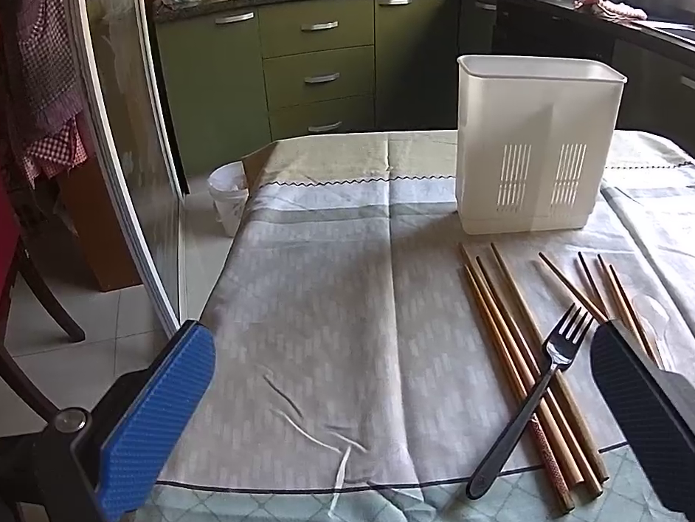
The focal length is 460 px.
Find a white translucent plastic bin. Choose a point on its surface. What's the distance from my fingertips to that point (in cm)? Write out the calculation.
Where the fingertips would meet: at (400, 318), depth ≈ 13.1 cm
White translucent plastic bin: at (534, 117), depth ≈ 35.8 cm
Ahead = object depth − fingertip depth = 35.8 − 13.1 = 22.7 cm
Right of the fingertips ≈ 10.9 cm
Down from the fingertips ≈ -10.3 cm
Straight-line distance = √(ahead² + right² + down²) = √(22.7² + 10.9² + (-10.3)²) = 27.2 cm
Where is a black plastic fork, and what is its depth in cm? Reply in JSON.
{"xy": [566, 337], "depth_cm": 31.2}
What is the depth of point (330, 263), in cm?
39.1
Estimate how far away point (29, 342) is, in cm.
105.5
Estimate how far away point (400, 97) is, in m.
1.986
